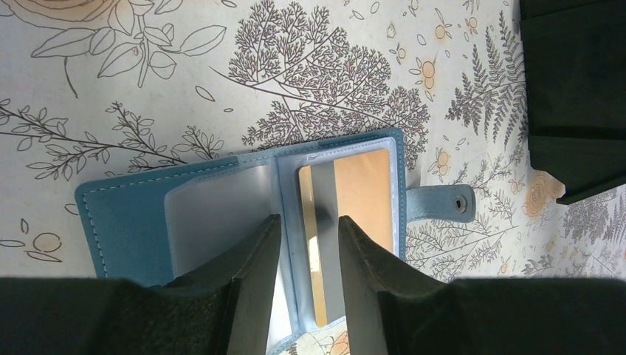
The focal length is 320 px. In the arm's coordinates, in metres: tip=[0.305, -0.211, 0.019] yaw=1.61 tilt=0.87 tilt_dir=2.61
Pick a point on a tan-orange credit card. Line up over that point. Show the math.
Tan-orange credit card: at (362, 193)
Where the gripper would land: (304, 218)
Error right in the picture ≈ 0.035 m
Error up in the picture ≈ 0.009 m
Picture right, in the arm's axes = (cos(yaw), sin(yaw)) = (cos(1.61), sin(1.61)) = (-0.039, 0.999)
Picture up, in the arm's axes = (-sin(yaw), cos(yaw)) = (-0.999, -0.039)
Move = error right * picture right + error up * picture up = 0.035 * (-0.039, 0.999) + 0.009 * (-0.999, -0.039) = (-0.010, 0.035) m
Goal = tip + move = (0.305, -0.211) + (-0.010, 0.035) = (0.295, -0.176) m
Distance to move = sqrt((-0.010)^2 + 0.035^2) = 0.036 m
Lined up before moving (within 0.02 m)? 0.036 >= 0.02, so no
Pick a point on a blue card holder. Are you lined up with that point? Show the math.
Blue card holder: at (126, 215)
Where the gripper would land: (304, 218)
Error right in the picture ≈ -0.074 m
Error up in the picture ≈ 0.012 m
Picture right, in the arm's axes = (cos(yaw), sin(yaw)) = (cos(1.61), sin(1.61)) = (-0.039, 0.999)
Picture up, in the arm's axes = (-sin(yaw), cos(yaw)) = (-0.999, -0.039)
Move = error right * picture right + error up * picture up = -0.074 * (-0.039, 0.999) + 0.012 * (-0.999, -0.039) = (-0.009, -0.074) m
Goal = tip + move = (0.305, -0.211) + (-0.009, -0.074) = (0.296, -0.285) m
Distance to move = sqrt((-0.009)^2 + (-0.074)^2) = 0.075 m
Lined up (within 0.02 m)? 0.075 >= 0.02, so no
